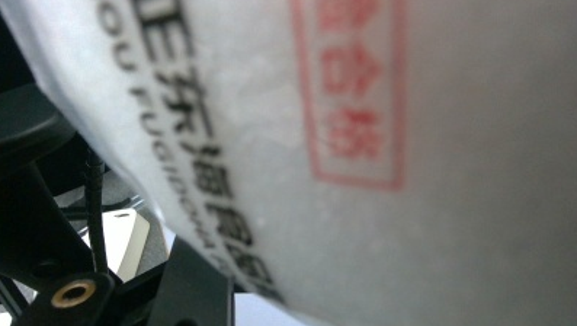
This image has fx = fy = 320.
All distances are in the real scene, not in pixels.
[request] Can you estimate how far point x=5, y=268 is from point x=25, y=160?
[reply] 13.5 cm
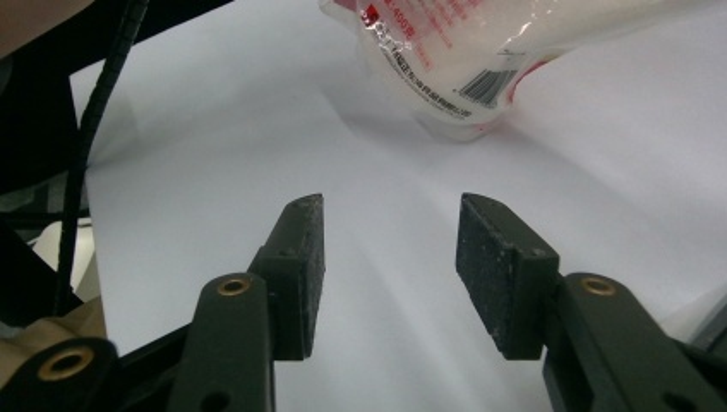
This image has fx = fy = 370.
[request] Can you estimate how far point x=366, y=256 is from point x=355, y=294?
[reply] 2.1 cm
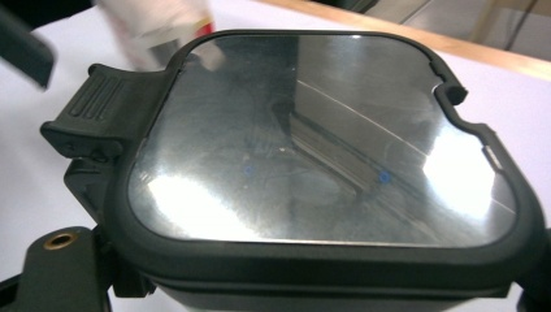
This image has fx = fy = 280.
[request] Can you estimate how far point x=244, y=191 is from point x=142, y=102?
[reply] 4.9 cm
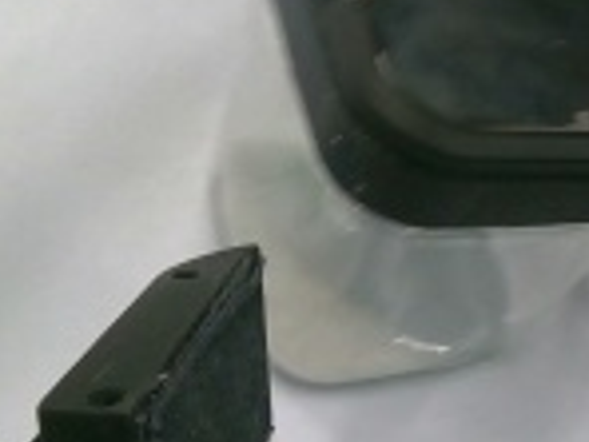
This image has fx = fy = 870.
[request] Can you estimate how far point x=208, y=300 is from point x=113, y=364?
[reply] 1.5 cm
